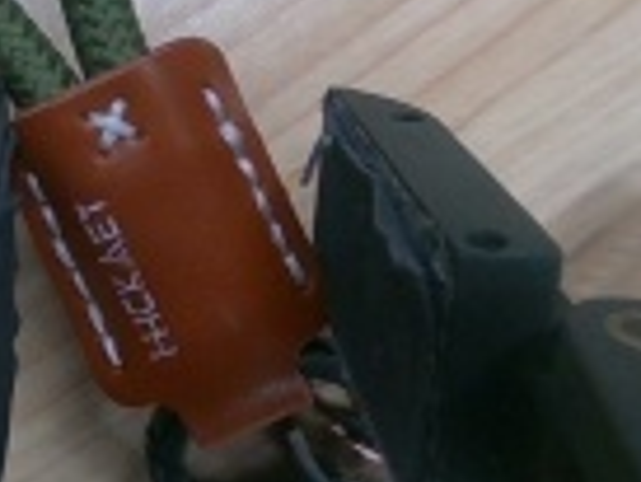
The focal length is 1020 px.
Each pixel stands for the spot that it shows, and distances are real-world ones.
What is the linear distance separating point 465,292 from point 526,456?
0.015 metres

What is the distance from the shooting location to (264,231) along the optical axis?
0.102 metres

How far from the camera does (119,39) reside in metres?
0.096

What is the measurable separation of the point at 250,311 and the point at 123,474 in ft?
0.108

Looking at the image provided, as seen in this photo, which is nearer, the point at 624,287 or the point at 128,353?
the point at 128,353

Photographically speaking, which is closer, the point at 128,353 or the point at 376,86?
the point at 128,353

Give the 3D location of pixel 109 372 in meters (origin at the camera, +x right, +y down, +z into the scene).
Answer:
(-0.021, 0.013, 0.100)

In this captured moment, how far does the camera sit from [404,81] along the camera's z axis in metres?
0.132

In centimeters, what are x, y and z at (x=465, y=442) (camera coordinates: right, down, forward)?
(1.1, 1.6, 8.6)

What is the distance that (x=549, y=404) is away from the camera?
3.22 inches

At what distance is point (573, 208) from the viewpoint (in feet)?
0.454

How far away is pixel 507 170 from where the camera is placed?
136 millimetres

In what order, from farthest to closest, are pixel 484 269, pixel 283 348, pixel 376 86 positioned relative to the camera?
1. pixel 376 86
2. pixel 283 348
3. pixel 484 269

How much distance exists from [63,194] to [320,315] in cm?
2.9

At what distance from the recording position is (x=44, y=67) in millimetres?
96

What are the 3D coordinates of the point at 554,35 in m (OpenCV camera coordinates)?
(0.029, -0.027, 0.138)

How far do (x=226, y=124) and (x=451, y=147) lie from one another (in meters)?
0.021

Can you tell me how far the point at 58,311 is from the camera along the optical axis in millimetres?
111

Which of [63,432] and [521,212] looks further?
[63,432]

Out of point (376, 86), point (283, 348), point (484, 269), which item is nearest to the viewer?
point (484, 269)

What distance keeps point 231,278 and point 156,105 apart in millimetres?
18

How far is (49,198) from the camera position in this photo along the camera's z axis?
0.317 ft

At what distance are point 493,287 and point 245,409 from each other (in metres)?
0.032
